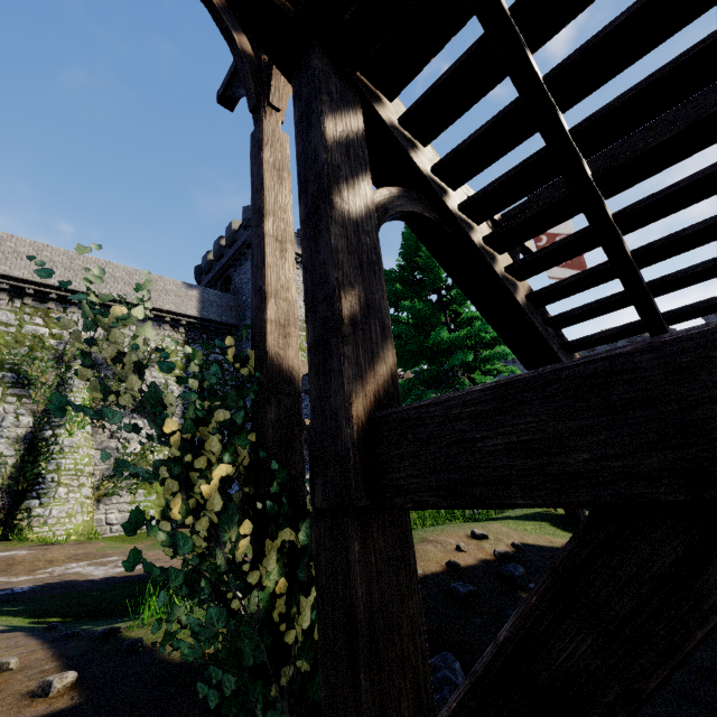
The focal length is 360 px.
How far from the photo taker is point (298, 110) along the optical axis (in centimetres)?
230

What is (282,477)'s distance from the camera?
2467mm

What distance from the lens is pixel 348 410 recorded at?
5.03ft

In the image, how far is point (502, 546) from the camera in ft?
16.3

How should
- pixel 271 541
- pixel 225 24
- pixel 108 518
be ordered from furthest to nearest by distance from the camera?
pixel 108 518, pixel 225 24, pixel 271 541

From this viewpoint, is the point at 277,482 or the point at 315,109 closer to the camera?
the point at 315,109

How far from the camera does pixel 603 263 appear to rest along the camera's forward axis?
3.05m

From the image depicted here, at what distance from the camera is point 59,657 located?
347 cm

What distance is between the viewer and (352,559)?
1447 mm

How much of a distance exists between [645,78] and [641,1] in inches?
15.0

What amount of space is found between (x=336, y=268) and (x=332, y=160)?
0.70m

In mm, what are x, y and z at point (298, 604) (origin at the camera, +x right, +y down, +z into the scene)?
(-374, 1533, 2234)

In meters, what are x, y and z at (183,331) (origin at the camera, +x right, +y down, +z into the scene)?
(-12.25, -1.92, 25.05)

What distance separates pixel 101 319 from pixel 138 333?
23 centimetres

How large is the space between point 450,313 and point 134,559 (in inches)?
451

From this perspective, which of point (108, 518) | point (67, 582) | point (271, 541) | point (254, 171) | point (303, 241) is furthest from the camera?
point (108, 518)

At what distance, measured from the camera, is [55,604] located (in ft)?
25.5

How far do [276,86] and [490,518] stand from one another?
729cm

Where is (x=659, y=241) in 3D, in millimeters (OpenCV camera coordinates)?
(2340, -911, 2789)

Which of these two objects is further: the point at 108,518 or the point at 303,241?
the point at 108,518

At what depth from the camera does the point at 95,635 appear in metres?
3.94

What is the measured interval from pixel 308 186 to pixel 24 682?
454 cm
